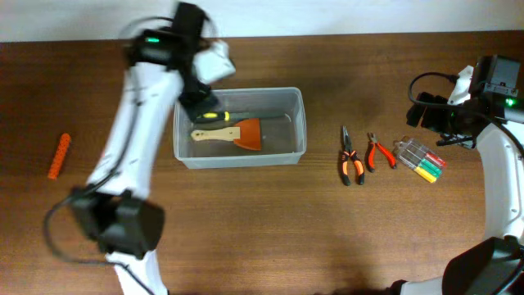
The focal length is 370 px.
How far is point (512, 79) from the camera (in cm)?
57.9
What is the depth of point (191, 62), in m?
0.563
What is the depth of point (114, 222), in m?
0.505
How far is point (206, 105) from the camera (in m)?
0.725
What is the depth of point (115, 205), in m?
0.517
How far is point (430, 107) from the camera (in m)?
0.704
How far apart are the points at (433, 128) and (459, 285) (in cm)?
32.9
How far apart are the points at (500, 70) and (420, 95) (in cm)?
15.6
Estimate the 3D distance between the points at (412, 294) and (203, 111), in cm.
49.9
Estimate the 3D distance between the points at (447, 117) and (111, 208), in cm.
58.2
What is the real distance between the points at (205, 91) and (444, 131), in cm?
45.4
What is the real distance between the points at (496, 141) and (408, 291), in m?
0.312
